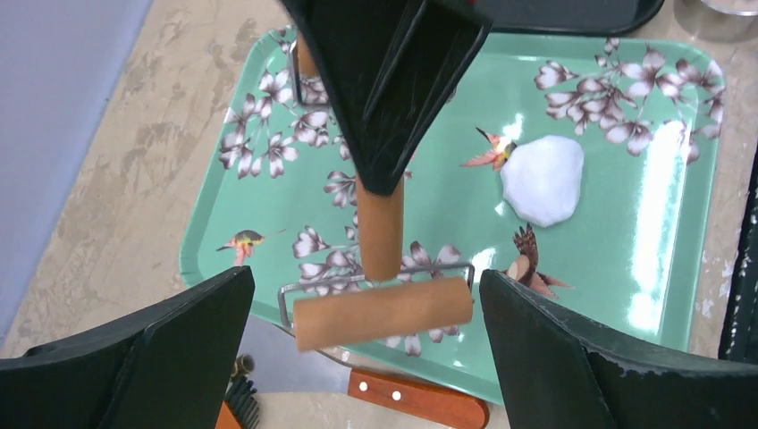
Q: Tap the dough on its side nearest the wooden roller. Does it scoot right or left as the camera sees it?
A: Right.
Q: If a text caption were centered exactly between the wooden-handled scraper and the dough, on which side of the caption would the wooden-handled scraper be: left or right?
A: Left.
